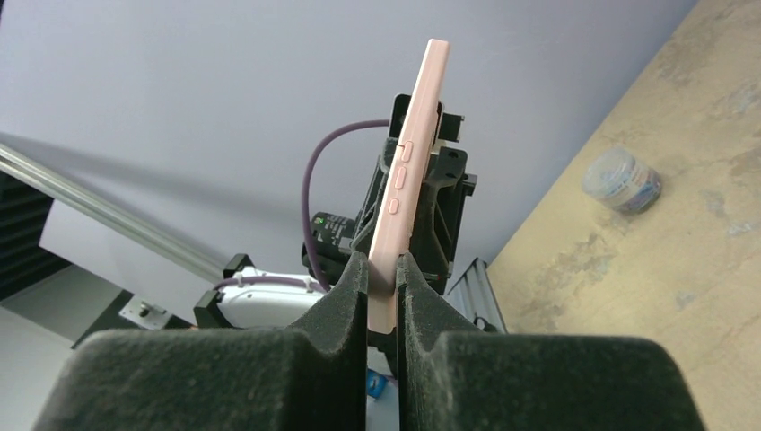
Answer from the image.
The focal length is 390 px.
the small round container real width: 7.0 centimeters.
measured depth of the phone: 14.1 centimeters.
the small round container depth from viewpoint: 39.8 centimeters.
